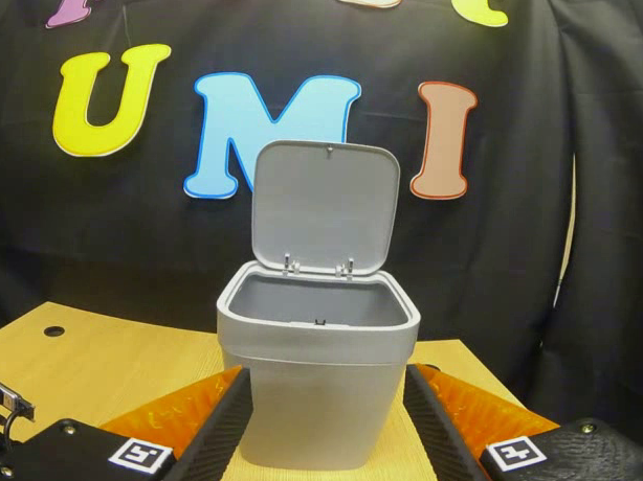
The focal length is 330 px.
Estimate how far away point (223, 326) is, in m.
0.263
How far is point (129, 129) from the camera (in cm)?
58.3
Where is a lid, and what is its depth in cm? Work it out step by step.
Location: (327, 184)
Edges: (253, 201), (394, 213)
Span in pixels = sqrt((394 - 253)**2 + (213 - 201)**2) = 142 px
Physical span ~ 18.3 cm
Depth = focal length * physical span / span in pixels = 330 * 18.3 / 142 = 42.5 cm
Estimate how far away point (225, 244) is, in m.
0.663
